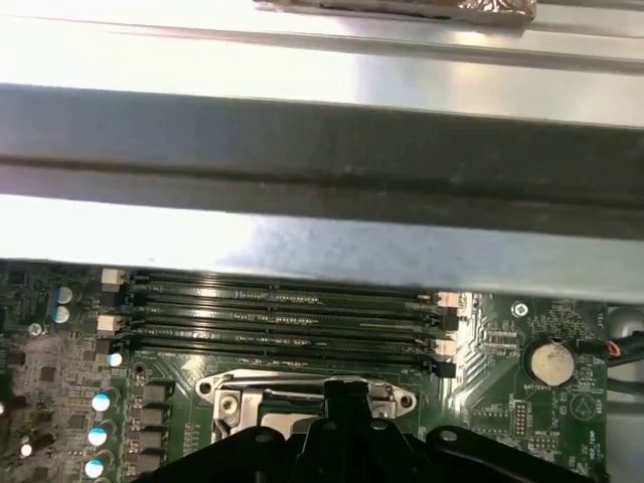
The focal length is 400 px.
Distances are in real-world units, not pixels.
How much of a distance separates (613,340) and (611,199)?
0.207 meters

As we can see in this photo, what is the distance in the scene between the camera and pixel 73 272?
0.189 meters

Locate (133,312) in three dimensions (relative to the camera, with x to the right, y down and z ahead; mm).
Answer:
(-85, 30, 182)

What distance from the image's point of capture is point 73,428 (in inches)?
7.22

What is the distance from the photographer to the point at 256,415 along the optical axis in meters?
0.178

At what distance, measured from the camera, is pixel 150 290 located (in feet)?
0.608

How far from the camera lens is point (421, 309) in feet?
0.612

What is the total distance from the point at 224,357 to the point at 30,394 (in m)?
0.092

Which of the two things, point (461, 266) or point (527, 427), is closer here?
point (461, 266)

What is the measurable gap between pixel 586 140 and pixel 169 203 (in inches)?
1.76

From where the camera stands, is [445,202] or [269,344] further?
[269,344]

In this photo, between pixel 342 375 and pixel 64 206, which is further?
pixel 342 375

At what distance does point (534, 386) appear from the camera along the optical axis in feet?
0.616

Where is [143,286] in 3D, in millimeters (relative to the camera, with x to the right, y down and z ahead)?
(-82, 19, 184)

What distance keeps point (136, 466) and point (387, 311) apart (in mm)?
136

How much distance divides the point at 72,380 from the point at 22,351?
1.09 inches

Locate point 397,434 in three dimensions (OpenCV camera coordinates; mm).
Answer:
(21, 52, 109)

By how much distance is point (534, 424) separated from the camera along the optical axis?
187 mm

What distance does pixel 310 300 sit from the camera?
18.8 cm

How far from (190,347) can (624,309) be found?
22.1cm

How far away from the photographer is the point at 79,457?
0.183m
